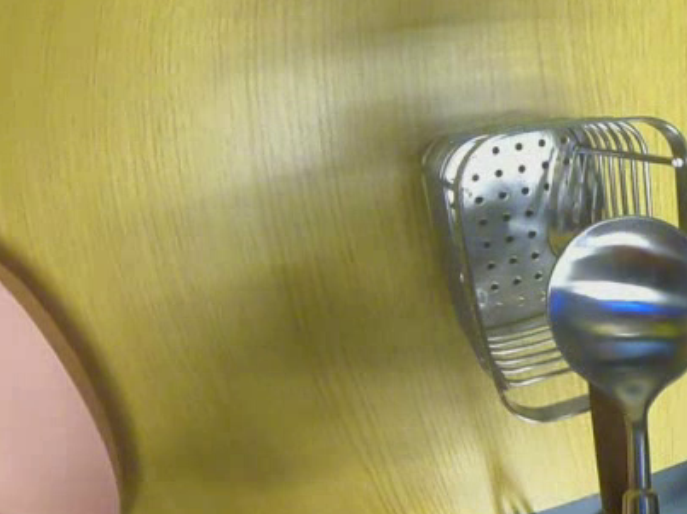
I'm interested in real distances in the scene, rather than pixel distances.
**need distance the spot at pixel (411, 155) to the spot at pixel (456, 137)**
2.2 centimeters.

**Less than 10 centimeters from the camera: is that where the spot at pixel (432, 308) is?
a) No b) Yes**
a)

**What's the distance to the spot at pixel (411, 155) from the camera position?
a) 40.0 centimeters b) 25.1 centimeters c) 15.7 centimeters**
b)

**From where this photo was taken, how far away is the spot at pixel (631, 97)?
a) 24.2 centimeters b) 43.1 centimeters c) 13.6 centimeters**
a)

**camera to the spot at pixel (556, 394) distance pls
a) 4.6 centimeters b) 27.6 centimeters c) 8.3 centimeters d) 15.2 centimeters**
b)

